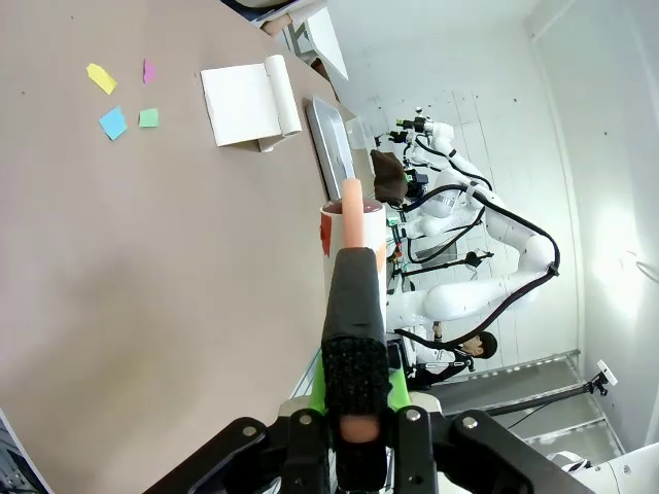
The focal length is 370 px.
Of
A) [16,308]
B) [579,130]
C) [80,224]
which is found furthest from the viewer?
[579,130]

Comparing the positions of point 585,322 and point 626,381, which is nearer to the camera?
point 626,381

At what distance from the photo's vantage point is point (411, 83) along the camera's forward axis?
3.716 metres

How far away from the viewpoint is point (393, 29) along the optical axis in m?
3.424

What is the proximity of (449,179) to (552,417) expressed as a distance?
313.3cm

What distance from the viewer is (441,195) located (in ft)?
4.042

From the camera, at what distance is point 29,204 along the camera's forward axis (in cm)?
18.1

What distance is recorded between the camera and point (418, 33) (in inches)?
137.30

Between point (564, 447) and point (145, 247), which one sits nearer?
point (145, 247)

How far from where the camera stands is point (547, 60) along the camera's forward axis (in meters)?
3.106

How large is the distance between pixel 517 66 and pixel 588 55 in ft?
3.713

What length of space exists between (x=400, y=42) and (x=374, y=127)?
3.345 ft

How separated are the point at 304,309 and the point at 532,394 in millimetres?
4062

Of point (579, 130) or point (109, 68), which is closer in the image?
point (109, 68)

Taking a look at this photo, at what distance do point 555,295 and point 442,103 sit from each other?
250.6 cm

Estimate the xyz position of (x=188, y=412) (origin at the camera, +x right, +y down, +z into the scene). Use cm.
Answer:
(-12.2, 13.9, 28.8)

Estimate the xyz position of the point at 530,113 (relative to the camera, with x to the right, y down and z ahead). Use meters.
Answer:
(2.151, -1.484, 3.403)

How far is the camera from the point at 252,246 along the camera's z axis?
0.470 metres

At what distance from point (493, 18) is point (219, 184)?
13.282 ft

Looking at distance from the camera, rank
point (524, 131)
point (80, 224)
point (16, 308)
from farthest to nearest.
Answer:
1. point (524, 131)
2. point (80, 224)
3. point (16, 308)

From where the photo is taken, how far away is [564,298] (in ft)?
12.083

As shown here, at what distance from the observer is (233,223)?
0.434 metres

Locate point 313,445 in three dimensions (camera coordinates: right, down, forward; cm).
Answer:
(-0.4, 5.0, 8.8)
